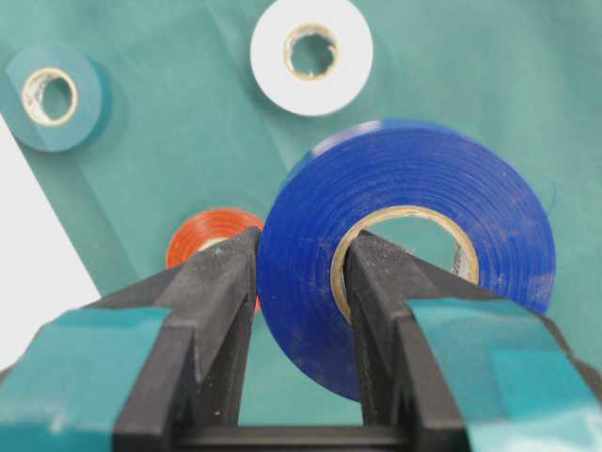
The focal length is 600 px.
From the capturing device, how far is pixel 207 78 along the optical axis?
400mm

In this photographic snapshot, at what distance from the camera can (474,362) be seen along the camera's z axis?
0.077 meters

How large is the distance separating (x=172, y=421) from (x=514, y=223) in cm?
9.4

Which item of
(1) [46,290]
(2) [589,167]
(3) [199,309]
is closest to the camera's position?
(3) [199,309]

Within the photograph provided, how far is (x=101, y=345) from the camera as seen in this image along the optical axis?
0.083 meters

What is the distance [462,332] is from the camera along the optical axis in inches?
3.34

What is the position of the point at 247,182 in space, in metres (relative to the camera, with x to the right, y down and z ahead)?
(-0.030, -0.027, 0.405)

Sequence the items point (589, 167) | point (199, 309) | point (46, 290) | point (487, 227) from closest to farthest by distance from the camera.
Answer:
point (199, 309), point (487, 227), point (589, 167), point (46, 290)

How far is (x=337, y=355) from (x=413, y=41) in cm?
28.3

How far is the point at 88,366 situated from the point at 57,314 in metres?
0.378

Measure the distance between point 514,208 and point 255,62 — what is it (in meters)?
0.272

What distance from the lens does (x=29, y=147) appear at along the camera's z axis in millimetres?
416

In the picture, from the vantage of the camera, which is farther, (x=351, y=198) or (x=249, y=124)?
(x=249, y=124)

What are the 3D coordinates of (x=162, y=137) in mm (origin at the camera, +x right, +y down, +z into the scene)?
(-89, -58, 407)

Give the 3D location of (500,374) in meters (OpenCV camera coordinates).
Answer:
(0.026, 0.019, 0.074)

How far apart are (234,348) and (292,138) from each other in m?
0.284

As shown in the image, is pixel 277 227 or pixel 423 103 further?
pixel 423 103

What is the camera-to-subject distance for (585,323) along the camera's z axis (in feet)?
1.284

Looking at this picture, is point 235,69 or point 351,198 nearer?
point 351,198

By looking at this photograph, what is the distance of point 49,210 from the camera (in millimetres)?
379

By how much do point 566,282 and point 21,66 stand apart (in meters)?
0.386

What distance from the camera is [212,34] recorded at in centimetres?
39.7

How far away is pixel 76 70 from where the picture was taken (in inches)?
15.37
